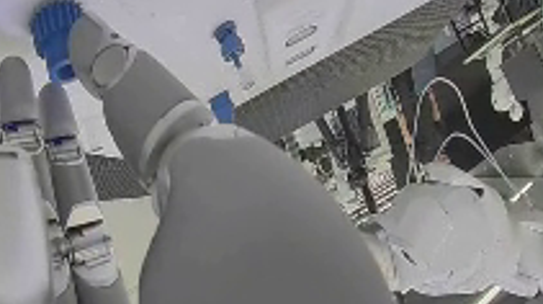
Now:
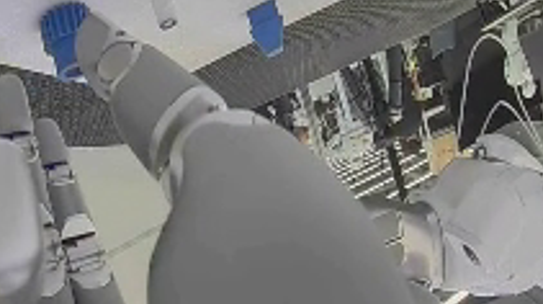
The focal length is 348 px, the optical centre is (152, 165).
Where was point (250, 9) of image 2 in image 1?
[210, 100]
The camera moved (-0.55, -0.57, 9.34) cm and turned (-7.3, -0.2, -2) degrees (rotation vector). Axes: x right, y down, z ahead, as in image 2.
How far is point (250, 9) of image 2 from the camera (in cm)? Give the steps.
In image 1: (210, 100)
Lens distortion: too large to triangulate
Depth ≈ 19.9 cm
